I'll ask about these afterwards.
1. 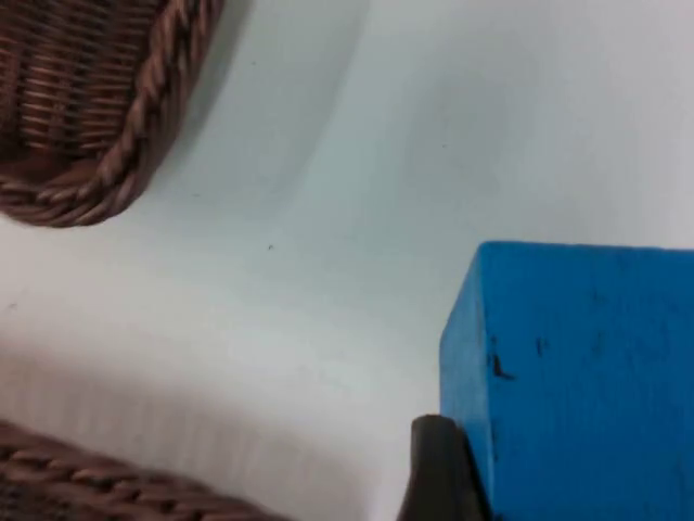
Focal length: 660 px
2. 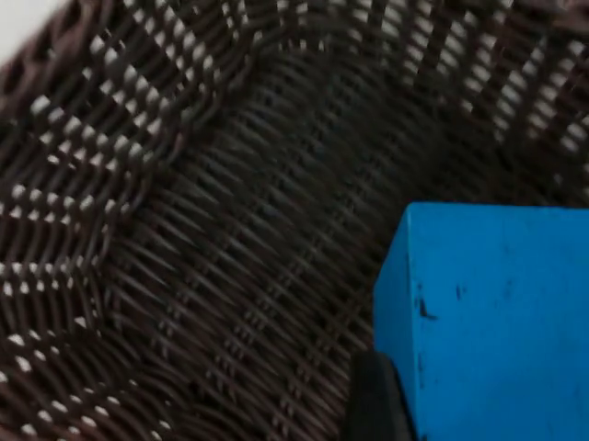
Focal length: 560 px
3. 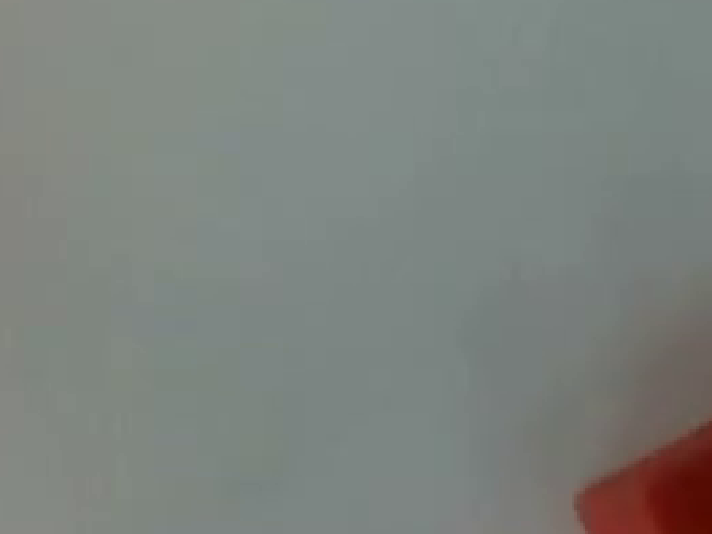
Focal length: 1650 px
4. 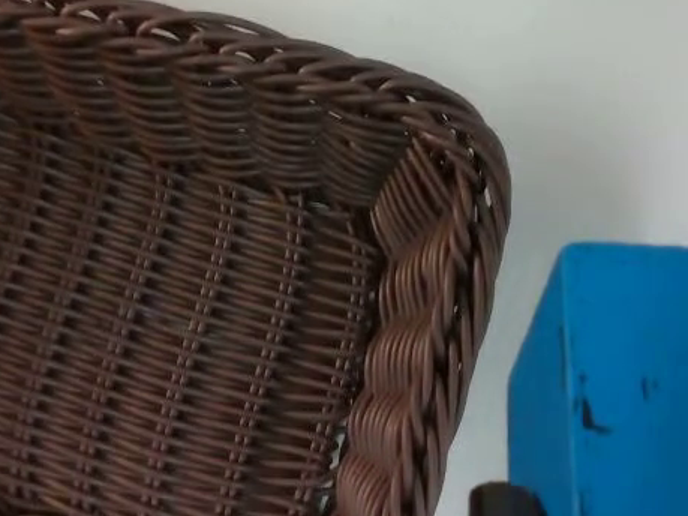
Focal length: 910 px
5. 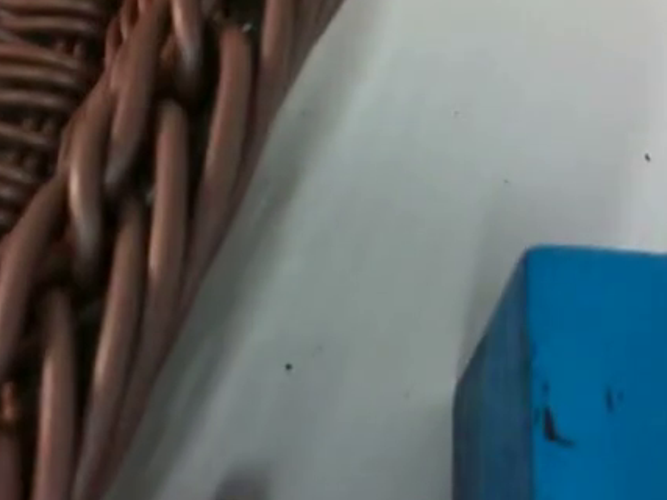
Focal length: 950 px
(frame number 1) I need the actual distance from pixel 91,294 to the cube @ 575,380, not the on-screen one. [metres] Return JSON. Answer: {"value_m": 0.253}
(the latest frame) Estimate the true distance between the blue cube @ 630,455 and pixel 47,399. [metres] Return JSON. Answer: {"value_m": 0.054}
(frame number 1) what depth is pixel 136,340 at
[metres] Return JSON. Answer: {"value_m": 0.297}
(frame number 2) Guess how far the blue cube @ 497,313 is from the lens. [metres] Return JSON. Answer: {"value_m": 0.091}
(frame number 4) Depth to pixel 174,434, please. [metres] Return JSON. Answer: {"value_m": 0.300}
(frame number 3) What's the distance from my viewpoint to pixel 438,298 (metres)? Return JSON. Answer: {"value_m": 0.253}
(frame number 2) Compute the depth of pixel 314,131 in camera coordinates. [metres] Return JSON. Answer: {"value_m": 0.196}
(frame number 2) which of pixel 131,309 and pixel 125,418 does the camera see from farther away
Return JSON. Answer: {"value": "pixel 131,309"}
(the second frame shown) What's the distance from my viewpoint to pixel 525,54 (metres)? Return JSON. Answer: {"value_m": 0.163}
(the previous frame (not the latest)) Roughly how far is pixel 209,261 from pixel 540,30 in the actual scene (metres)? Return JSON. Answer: {"value_m": 0.143}
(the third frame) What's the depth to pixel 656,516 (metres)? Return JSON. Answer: {"value_m": 0.200}
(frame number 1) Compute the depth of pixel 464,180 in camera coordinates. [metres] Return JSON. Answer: {"value_m": 0.306}
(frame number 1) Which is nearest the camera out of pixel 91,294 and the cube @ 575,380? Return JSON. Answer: {"value": "cube @ 575,380"}
